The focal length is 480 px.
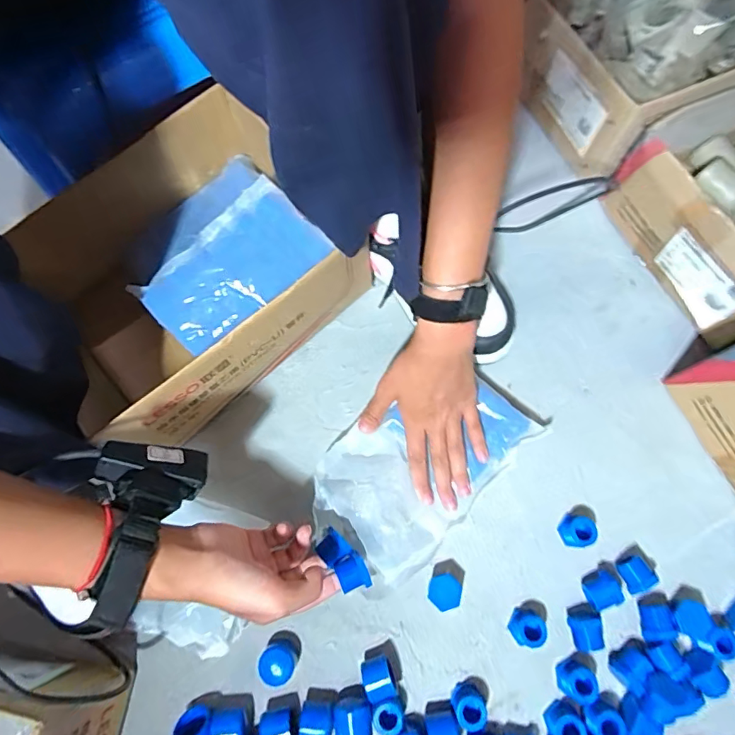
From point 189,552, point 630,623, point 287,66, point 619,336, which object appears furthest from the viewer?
point 619,336

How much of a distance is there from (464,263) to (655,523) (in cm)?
32.6

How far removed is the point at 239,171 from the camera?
0.53 m

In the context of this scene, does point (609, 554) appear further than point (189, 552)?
Yes

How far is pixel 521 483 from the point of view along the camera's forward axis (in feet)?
1.59

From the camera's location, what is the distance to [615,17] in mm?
462

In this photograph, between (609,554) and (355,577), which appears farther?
(609,554)

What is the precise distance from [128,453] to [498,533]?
1.115ft

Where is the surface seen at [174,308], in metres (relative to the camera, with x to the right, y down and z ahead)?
(-0.182, -0.056, 0.457)

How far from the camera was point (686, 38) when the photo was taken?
0.43 meters

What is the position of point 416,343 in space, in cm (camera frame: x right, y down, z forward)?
(4.1, -2.0, 40.4)

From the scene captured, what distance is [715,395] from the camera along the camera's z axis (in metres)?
0.45

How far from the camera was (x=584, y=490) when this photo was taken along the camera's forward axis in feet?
1.58

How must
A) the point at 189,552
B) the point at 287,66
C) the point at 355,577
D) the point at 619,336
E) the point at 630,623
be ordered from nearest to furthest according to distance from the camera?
the point at 287,66 → the point at 189,552 → the point at 355,577 → the point at 630,623 → the point at 619,336

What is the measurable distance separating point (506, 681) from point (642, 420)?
0.939 ft

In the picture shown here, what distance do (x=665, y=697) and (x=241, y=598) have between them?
34.6 centimetres

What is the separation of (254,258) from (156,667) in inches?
15.27

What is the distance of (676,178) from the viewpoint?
45.9cm

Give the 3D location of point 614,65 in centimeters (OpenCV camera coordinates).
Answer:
(24.5, -29.9, 47.9)

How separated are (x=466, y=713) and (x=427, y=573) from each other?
0.11 m

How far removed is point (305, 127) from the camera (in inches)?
11.44

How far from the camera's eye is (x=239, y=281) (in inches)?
18.00

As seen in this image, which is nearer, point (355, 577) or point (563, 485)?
point (355, 577)
